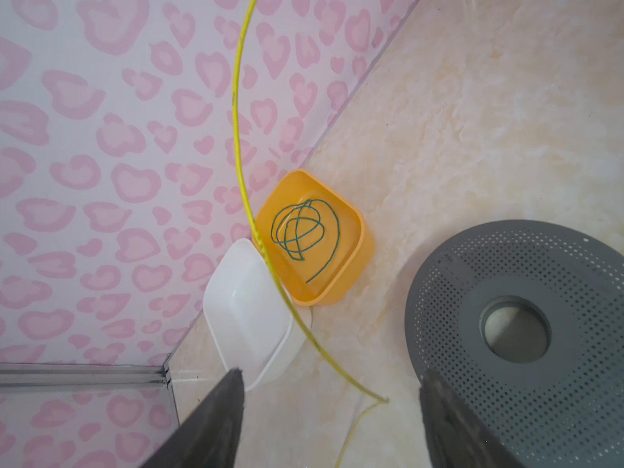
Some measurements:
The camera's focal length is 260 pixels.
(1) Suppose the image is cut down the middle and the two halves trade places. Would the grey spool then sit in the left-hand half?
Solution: Yes.
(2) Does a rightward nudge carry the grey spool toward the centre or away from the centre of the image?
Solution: Away from the centre.
